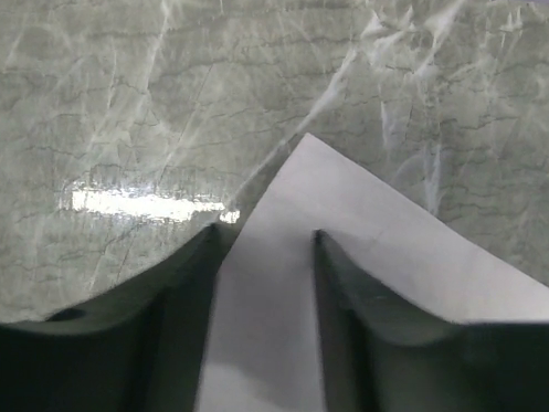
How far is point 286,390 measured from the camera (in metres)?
0.16

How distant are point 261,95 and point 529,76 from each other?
0.10 m

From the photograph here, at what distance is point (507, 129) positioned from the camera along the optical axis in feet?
0.51

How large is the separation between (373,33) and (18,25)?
128 millimetres

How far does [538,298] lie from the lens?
0.517 feet

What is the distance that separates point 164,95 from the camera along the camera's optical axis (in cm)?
15.3

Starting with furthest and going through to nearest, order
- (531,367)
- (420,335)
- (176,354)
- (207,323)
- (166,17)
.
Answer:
(166,17)
(207,323)
(176,354)
(420,335)
(531,367)

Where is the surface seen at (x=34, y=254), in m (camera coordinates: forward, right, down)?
(0.154, -0.084, 0.017)

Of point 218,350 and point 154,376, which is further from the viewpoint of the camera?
point 218,350

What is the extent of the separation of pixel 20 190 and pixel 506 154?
0.18 meters

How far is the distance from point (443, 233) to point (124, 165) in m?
0.12

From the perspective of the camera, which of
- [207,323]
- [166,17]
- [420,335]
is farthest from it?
[166,17]

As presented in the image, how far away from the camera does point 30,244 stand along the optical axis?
0.503 ft

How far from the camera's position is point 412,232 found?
0.512 feet

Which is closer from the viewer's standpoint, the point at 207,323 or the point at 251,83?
the point at 207,323

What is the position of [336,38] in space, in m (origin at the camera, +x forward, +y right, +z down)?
(0.154, 0.023, -0.061)

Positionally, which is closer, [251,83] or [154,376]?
[154,376]

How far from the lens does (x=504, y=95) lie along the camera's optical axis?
0.512ft

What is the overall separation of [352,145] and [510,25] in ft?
0.25

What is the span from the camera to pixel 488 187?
0.16 meters

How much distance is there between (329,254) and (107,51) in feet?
0.35

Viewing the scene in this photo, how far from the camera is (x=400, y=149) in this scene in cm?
15.6

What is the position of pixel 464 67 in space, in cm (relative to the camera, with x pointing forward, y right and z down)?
(15.6, 7.0, -5.1)
